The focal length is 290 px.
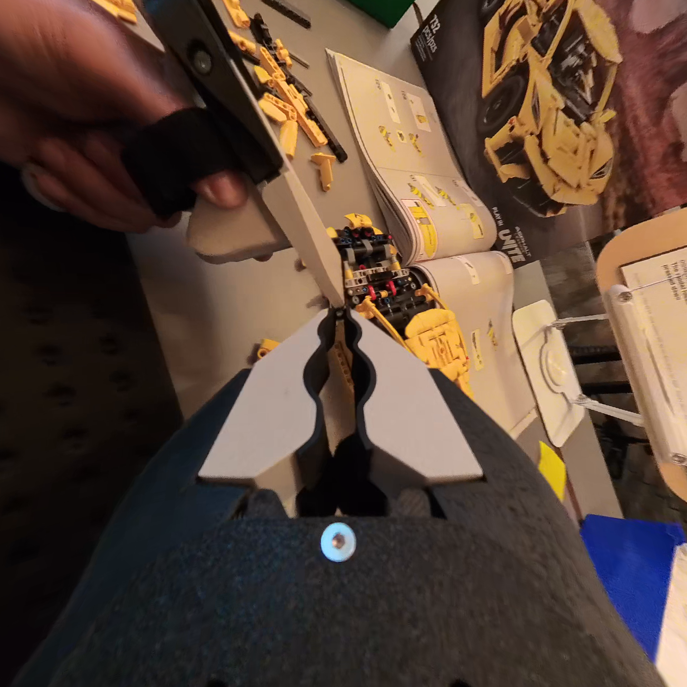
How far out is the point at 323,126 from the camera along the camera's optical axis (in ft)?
0.973

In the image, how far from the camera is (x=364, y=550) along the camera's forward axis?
1.91 inches

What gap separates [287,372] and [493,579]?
70 millimetres

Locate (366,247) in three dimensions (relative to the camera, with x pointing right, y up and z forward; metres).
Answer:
(0.021, 0.090, 0.268)

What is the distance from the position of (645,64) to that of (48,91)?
0.507 m

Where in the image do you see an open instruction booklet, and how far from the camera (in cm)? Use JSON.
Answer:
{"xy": [416, 156], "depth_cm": 38.7}

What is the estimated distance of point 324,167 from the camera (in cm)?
28.4

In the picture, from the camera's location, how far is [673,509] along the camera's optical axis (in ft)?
8.679

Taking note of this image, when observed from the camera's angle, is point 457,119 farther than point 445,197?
Yes

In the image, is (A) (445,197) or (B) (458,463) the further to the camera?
(A) (445,197)

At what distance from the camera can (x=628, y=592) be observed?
33.0cm

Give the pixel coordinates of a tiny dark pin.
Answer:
(339, 313)

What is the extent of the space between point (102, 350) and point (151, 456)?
6.3cm

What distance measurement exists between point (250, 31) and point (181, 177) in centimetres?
29.2

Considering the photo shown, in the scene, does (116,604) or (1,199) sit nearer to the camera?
(116,604)

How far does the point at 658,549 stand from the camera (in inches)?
14.43

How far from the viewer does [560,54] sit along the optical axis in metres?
0.338

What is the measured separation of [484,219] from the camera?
1.314 ft

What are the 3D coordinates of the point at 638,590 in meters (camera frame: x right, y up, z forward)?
(0.336, -0.281, 0.328)
